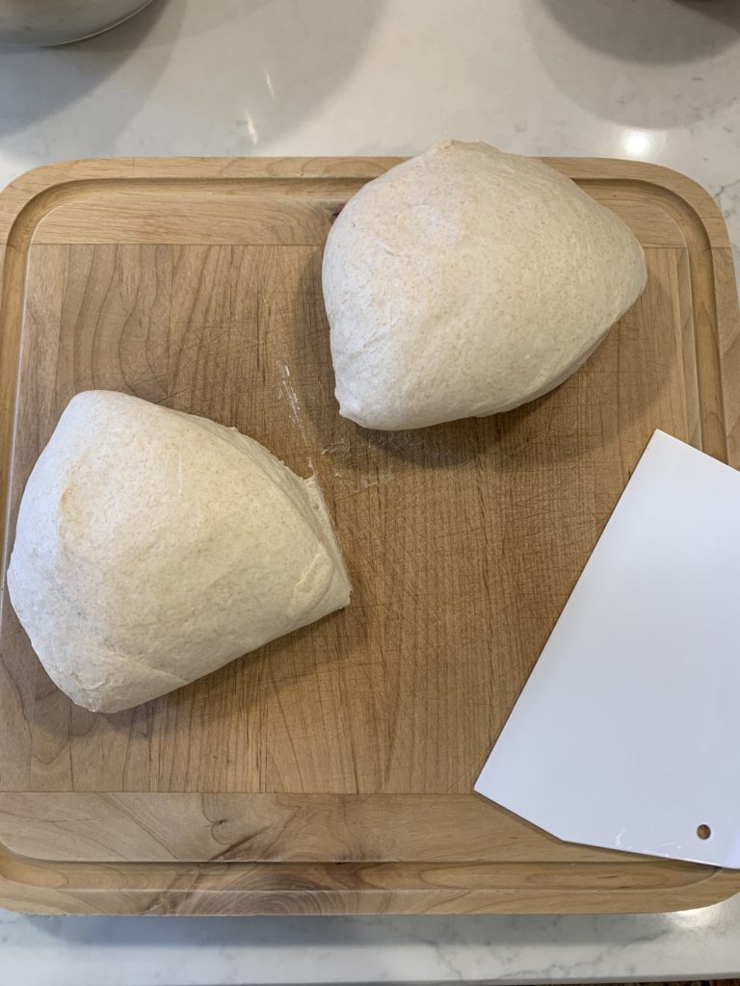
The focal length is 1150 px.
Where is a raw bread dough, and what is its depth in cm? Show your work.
Position in the image: (162, 550)
Edge pixels: (11, 565), (333, 535)
Apparent size = sqrt((333 - 11)^2 + (565 - 535)^2) = 323 px
True size: about 16.0 cm
Depth = focal length * true size / apparent size = 1150 * 16.0 / 323 = 57.0 cm
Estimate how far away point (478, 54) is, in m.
0.718
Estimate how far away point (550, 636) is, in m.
0.620
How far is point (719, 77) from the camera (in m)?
0.712
